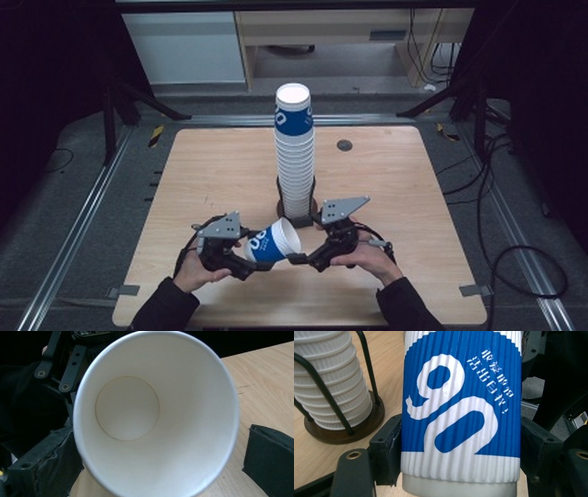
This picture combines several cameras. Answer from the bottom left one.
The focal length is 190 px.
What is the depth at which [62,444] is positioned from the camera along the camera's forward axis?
72mm

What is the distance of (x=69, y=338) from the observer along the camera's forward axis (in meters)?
0.175

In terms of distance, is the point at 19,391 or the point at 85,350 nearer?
the point at 85,350

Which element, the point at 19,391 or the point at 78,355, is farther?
the point at 19,391

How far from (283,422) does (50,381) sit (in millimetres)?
301

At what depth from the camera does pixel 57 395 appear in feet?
0.498

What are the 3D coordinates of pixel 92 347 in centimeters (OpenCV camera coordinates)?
(-4.9, -5.9, 17.4)

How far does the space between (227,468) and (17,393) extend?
0.322 meters

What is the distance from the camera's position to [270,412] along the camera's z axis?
0.981ft

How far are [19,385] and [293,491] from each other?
34.7 centimetres

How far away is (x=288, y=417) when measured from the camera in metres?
0.282

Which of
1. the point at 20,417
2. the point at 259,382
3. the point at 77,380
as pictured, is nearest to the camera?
the point at 77,380

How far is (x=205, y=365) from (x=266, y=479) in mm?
54

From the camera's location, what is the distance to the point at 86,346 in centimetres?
17.1

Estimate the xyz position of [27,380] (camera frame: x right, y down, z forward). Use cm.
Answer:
(-17.9, -5.1, 29.2)

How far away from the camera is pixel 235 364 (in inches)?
17.84

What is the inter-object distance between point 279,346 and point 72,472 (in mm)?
576

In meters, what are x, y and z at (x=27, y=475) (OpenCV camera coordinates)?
(-0.036, 0.019, 0.057)

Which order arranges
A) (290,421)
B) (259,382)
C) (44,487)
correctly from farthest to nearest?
(259,382) → (290,421) → (44,487)

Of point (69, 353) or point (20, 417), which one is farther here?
point (20, 417)

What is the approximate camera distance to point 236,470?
0.749ft

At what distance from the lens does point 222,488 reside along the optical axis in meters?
0.213

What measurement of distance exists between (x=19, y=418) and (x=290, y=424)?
42.7 centimetres
